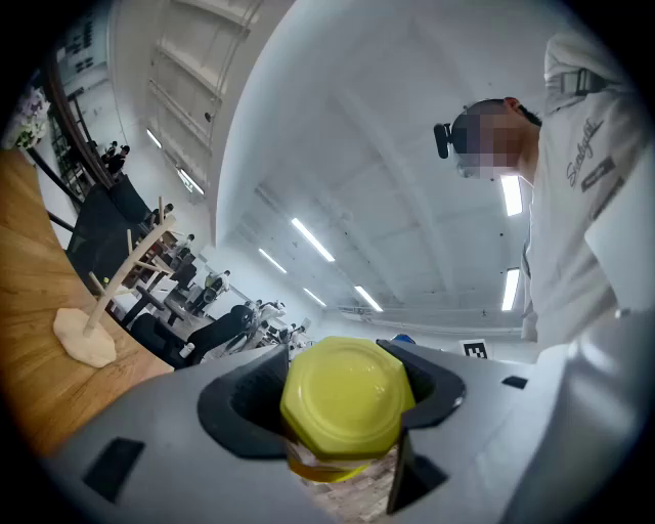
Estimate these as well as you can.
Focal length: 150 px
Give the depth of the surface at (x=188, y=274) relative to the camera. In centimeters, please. roughly 403.1 cm
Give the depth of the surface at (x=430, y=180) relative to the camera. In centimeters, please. roughly 211.5 cm
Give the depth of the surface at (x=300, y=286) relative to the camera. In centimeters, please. roughly 679.0 cm
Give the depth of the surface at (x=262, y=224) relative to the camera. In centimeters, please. roughly 465.3 cm
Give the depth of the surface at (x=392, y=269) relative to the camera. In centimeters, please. roughly 405.9 cm
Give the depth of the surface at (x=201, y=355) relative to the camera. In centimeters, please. roughly 93.0 cm
